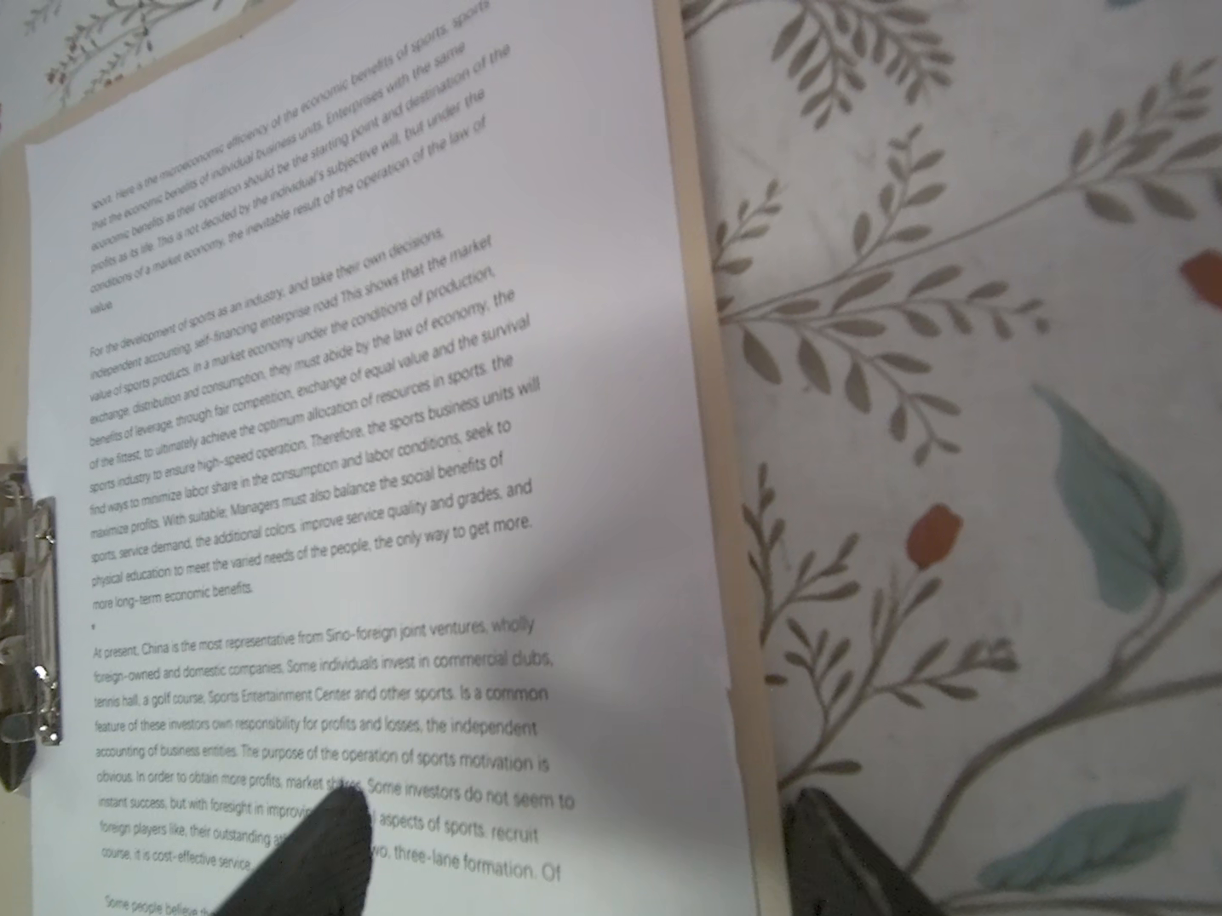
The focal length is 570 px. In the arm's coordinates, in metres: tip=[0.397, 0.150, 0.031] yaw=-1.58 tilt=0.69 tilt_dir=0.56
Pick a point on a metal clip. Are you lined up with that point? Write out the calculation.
Metal clip: at (14, 523)
Spot straight below the gripper: (607, 786)
Offset right in the image ≈ -0.198 m
Offset up in the image ≈ 0.051 m
Image right, in the arm's axes = (cos(yaw), sin(yaw)) = (cos(-1.58), sin(-1.58)) = (-0.009, -1.000)
Image up, in the arm's axes = (-sin(yaw), cos(yaw)) = (1.000, -0.009)
Move = offset right · image right + offset up · image up = -0.198 · (-0.009, -1.000) + 0.051 · (1.000, -0.009) = (0.053, 0.198) m
Goal = tip + move = (0.397, 0.150) + (0.053, 0.198) = (0.450, 0.348) m
Distance to move = √(0.053² + 0.198²) = 0.205 m
Lined up (within 0.02 m)? 0.205 ≥ 0.02, so no
